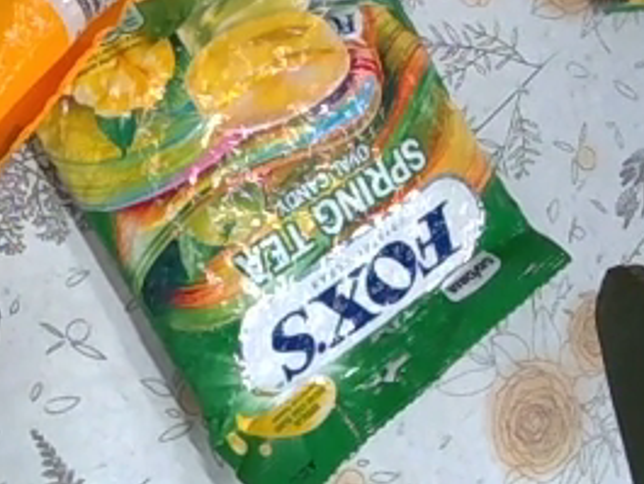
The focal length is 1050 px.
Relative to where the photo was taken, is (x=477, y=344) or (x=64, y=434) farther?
(x=477, y=344)

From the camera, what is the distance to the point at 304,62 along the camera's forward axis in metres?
0.31

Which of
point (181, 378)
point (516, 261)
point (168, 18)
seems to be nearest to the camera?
point (168, 18)

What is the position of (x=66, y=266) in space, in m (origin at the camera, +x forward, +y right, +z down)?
(0.301, -0.073, 0.006)

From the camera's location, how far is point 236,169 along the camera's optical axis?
0.975ft

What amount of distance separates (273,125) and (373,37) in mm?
45

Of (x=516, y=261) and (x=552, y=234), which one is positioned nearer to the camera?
(x=516, y=261)

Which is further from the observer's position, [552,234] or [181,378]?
[552,234]

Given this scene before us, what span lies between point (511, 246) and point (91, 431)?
150 mm

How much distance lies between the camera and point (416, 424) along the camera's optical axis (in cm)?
35.4

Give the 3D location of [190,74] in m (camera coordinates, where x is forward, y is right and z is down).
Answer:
(0.292, -0.037, -0.048)

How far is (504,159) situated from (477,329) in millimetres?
66

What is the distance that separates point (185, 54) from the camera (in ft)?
0.96

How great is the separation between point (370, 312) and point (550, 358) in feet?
0.29

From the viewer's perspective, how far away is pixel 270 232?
0.30m

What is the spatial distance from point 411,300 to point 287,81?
0.268 ft

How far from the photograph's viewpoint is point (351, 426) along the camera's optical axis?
324 millimetres

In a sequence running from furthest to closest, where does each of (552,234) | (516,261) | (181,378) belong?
(552,234) → (516,261) → (181,378)

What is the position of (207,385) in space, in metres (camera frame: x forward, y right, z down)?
(0.302, -0.033, 0.040)

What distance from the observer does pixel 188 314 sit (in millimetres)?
297

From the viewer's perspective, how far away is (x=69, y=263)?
30.1 cm

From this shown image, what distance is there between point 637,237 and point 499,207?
0.08 m

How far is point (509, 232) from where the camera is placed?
35.7 cm
